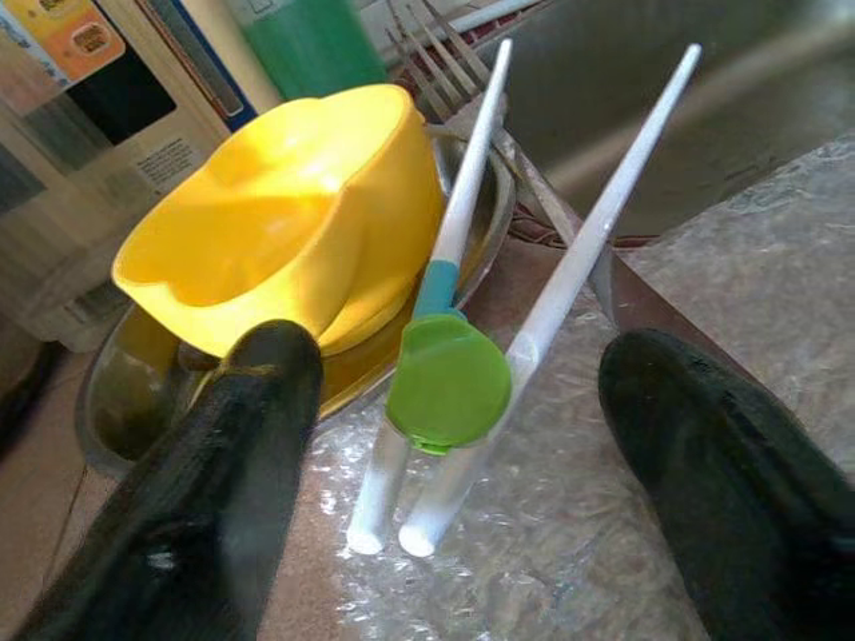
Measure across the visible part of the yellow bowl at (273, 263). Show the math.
Physical size ≈ 9.5 cm
Opposite edges: (188, 342), (425, 123)
Apparent size = √((425 − 188)² + (342 − 123)²) = 323 px
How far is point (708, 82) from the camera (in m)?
0.458
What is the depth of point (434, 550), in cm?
10.5
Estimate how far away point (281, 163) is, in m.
0.222
